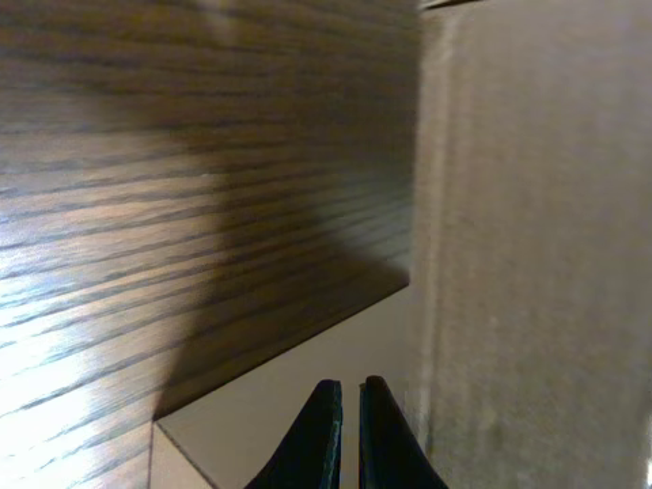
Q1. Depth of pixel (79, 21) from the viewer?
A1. Around 8.9 centimeters.

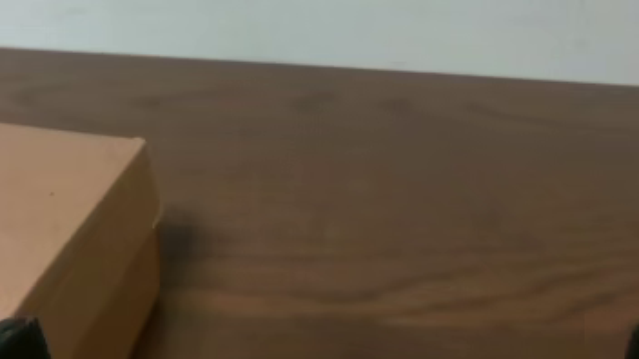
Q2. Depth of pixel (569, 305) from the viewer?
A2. Around 34.6 centimeters.

